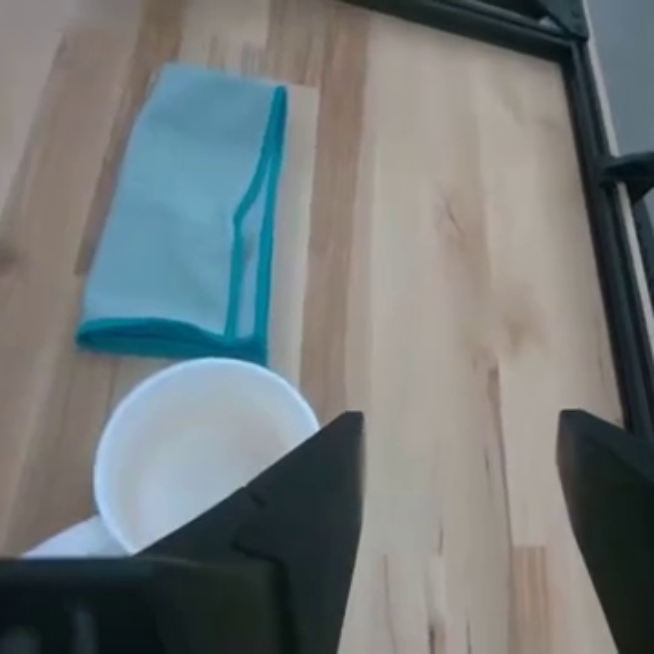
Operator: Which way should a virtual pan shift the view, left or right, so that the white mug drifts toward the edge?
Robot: right
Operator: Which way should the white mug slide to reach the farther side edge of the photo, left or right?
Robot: right
